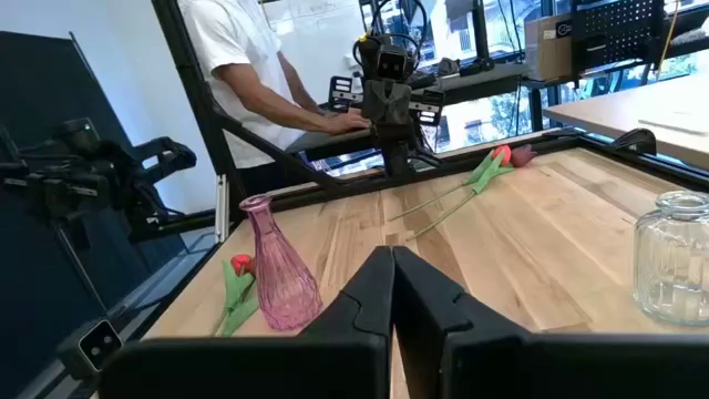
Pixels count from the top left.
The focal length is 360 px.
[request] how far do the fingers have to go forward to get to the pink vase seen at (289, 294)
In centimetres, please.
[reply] 24.4 cm
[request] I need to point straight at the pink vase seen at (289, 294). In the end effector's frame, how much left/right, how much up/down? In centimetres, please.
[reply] 9.1 cm to the left and 18.6 cm down
